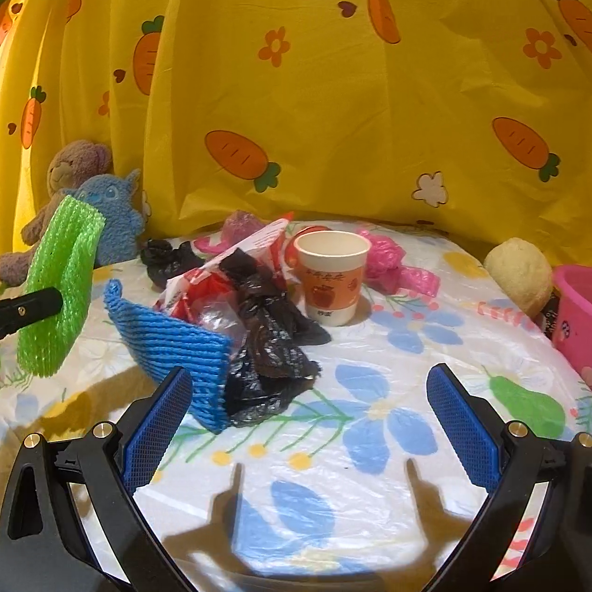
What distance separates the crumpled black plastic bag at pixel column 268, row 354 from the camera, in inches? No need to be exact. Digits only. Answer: 8
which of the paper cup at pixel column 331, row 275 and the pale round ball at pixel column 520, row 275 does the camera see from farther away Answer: pale round ball
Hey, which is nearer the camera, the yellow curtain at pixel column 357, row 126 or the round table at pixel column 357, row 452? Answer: round table
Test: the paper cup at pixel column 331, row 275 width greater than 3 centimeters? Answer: yes
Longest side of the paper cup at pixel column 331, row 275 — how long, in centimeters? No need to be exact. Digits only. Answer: 10
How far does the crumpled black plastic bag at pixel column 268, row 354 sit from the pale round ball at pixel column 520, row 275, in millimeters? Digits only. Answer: 407
